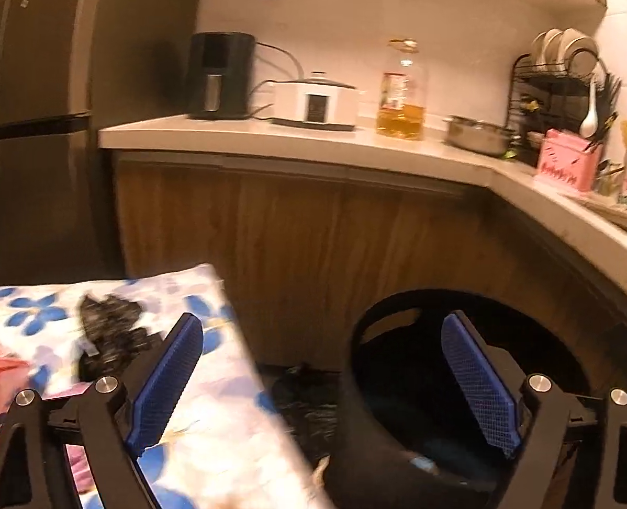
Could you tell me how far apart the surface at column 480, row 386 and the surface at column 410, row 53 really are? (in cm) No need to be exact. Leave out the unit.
107
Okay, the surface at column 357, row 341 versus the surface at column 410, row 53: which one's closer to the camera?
surface at column 357, row 341
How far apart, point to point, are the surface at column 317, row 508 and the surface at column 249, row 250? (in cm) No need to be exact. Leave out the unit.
67
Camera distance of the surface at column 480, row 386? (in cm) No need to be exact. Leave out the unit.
8
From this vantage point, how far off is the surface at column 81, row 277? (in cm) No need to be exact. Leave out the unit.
73
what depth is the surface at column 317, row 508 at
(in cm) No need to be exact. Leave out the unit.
19
